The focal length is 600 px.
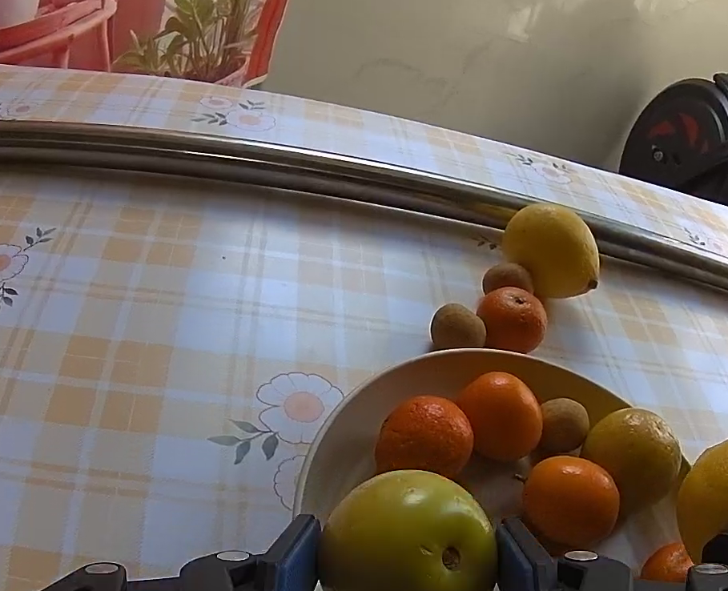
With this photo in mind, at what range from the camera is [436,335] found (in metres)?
0.296

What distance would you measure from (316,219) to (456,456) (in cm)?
19.5

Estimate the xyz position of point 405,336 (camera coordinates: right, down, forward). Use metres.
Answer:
(0.021, 0.021, 0.307)

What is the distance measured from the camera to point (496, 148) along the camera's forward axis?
1.754 feet

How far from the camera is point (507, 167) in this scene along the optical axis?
1.663ft

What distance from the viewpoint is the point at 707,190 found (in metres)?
1.153

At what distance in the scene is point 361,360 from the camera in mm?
285

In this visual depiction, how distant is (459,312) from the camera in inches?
11.67

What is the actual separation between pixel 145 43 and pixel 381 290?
77.5 centimetres

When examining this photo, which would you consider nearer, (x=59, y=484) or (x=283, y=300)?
(x=59, y=484)

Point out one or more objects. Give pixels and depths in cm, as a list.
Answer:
- green apple (407, 554): 11.9 cm
- cream plate (335, 444): 21.6 cm

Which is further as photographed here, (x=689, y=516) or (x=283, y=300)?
(x=283, y=300)

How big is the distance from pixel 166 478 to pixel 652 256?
377 mm

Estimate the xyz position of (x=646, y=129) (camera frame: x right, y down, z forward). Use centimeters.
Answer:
(71.5, -45.3, 139.1)

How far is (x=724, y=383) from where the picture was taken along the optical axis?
35.5 centimetres

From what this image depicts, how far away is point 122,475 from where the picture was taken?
0.208 m

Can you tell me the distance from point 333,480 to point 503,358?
0.340 feet

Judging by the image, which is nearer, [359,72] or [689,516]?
[689,516]
